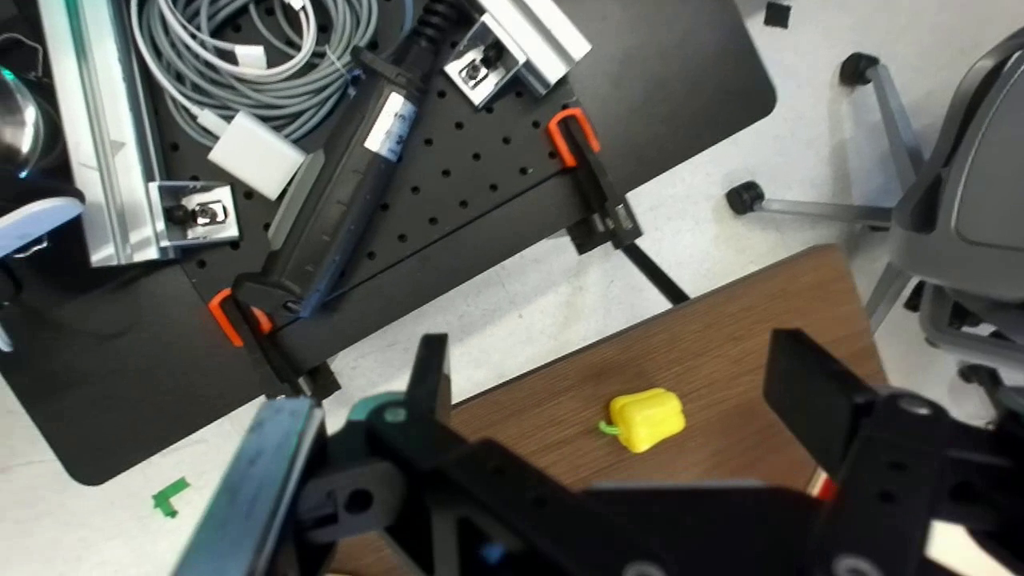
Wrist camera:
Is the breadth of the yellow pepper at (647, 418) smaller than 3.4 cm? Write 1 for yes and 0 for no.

0

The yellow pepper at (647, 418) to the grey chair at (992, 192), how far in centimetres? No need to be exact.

about 69 cm

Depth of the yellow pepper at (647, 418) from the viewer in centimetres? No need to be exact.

about 49 cm

